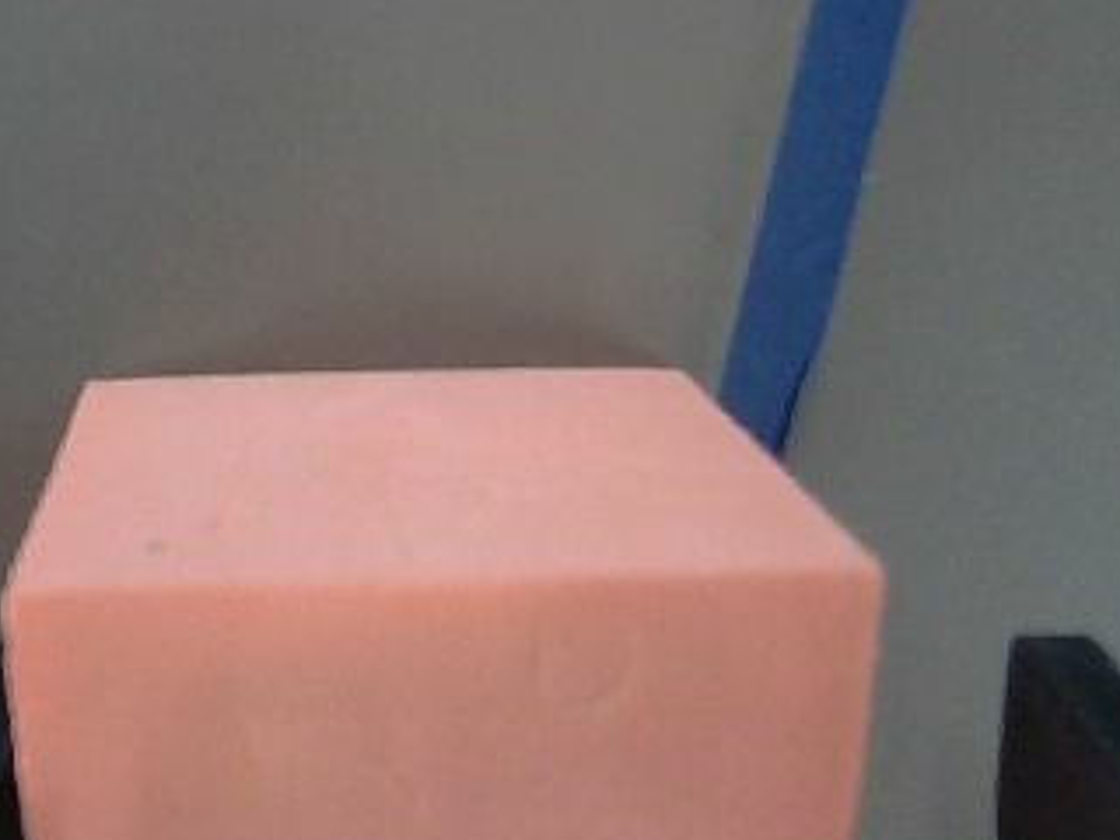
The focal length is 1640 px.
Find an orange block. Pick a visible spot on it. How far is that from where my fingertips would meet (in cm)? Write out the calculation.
Where the fingertips would meet: at (531, 697), depth ~ 15.9 cm
Orange block: at (442, 691), depth ~ 11.5 cm
Ahead = object depth - fingertip depth = 11.5 - 15.9 = -4.4 cm
Right of the fingertips ~ -0.9 cm
Down from the fingertips ~ -1.1 cm
Straight-line distance = sqrt(ahead**2 + right**2 + down**2) = sqrt((-4.4)**2 + (-0.9)**2 + (-1.1)**2) = 4.6 cm
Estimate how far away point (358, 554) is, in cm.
11.9
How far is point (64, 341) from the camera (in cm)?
16.8
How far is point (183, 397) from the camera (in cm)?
16.3
